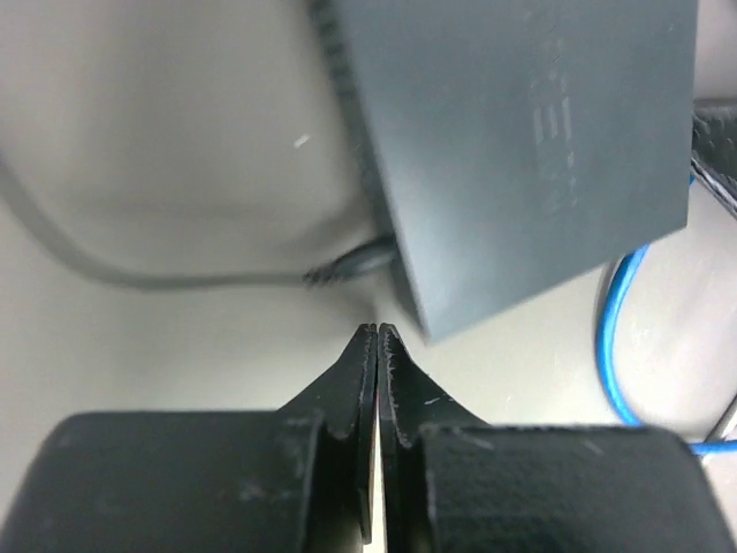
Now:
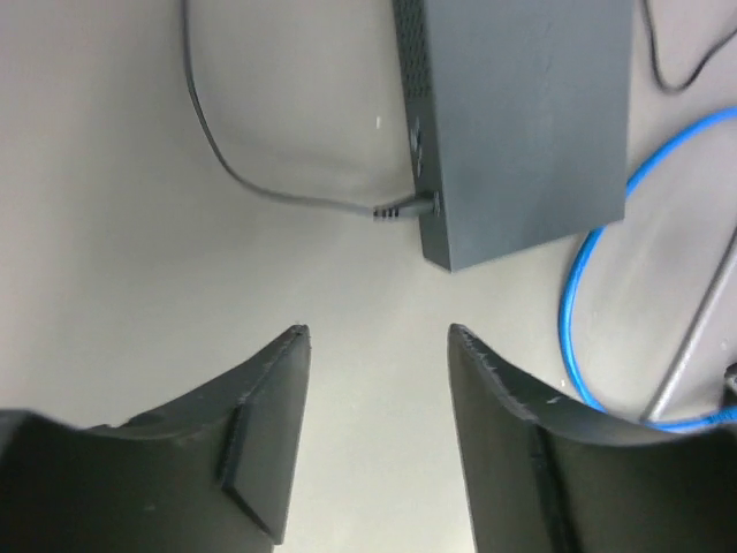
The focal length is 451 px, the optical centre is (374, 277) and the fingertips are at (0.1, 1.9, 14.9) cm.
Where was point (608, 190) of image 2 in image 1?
[661, 197]
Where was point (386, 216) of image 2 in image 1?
[325, 280]
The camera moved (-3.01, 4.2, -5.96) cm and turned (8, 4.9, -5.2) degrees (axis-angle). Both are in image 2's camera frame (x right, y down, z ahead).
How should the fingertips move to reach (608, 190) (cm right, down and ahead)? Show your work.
In image 1: (661, 197)
Lens distortion: small
Without the rotation = (661, 197) rotated by (-8, -4.9, 5.2) degrees = (610, 286)
Parallax in y = 286 - 190 = 96 px
Pixels from centre = 286 - 277 = 9 px
Depth = (focal length * move down - pixels from centre * move ahead) / parallax = (451 * 4.2 - 9 * (-5.96)) / 96 = (1894.2 - (-53.64)) / 96 = 1947.84 / 96 = 20.3 cm
Right of the camera = (x - centre x) * depth / focal length = (608 - 374) * 20.3 / 451 = 10.5 cm
Down from the camera = (y - centre y) * depth / focal length = (190 - 277) * 20.3 / 451 = -3.9 cm
Offset = (right, down, depth) - fingertips = (10.5, -3.9, 20.3) - (0.1, 1.9, 14.9) = (10.4, -5.8, 5.4) cm
Between the fingers? no
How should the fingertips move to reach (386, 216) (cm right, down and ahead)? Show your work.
In image 1: (325, 280)
Lens distortion: small
Without the rotation = (325, 280) rotated by (-8, -4.9, 5.2) degrees = (282, 337)
Parallax in y = 337 - 216 = 121 px
Pixels from centre = 337 - 277 = 60 px
Depth = (focal length * move down - pixels from centre * move ahead) / parallax = (451 * 4.2 - 60 * (-5.96)) / 121 = (1894.2 - (-357.6)) / 121 = 2251.8 / 121 = 18.6 cm
Right of the camera = (x - centre x) * depth / focal length = (386 - 374) * 18.6 / 451 = 0.5 cm
Down from the camera = (y - centre y) * depth / focal length = (216 - 277) * 18.6 / 451 = -2.5 cm
Offset = (right, down, depth) - fingertips = (0.5, -2.5, 18.6) - (0.1, 1.9, 14.9) = (0.4, -4.4, 3.7) cm
Between the fingers? no
